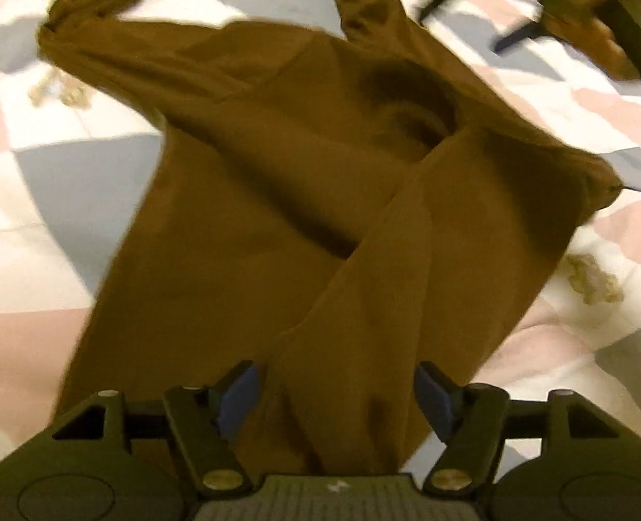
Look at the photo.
<question>Report the depth value at the point at (188, 86).</question>
<answer>0.271 m</answer>
<question>Looking at this photo, is the point at (627, 127) or the point at (141, 165) farther from where the picture was taken?</question>
<answer>the point at (627, 127)</answer>
<question>What depth would a depth sensor at the camera report for the point at (242, 281)?</question>
<answer>0.242 m</answer>
<question>Let me check the distance from the point at (377, 94) to the point at (627, 277).</question>
<answer>0.287 m</answer>
<question>Determine whether the point at (377, 94) is positioned at a distance of less than 0.8 m from the camera.</question>
<answer>yes</answer>
<question>From the point at (141, 165), how far is the point at (188, 86)?</question>
<answer>0.072 m</answer>
<question>Looking at this photo, what's the depth of the point at (627, 277)?</question>
<answer>0.282 m</answer>
<question>is the camera less than 0.4 m away from the point at (158, 45)</question>
<answer>yes</answer>
